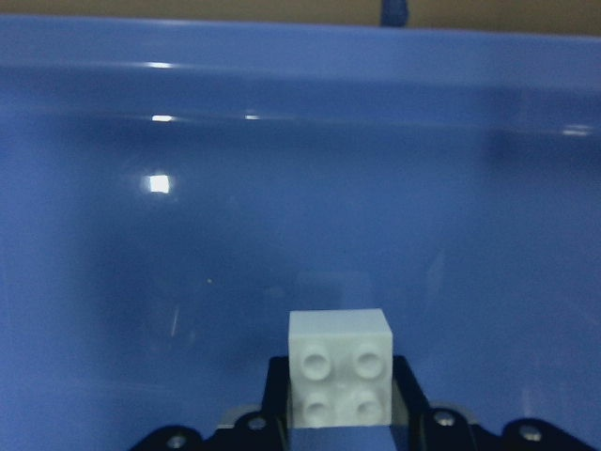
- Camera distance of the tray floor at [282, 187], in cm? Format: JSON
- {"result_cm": 15.4}
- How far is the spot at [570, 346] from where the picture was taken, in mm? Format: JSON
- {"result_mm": 162}
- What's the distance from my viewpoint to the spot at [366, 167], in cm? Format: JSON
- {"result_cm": 15.1}
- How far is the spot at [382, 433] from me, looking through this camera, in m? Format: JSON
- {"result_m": 0.171}
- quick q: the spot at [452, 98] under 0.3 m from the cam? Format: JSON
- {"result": true}
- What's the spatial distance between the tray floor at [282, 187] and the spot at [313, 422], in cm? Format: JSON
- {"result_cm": 7.9}
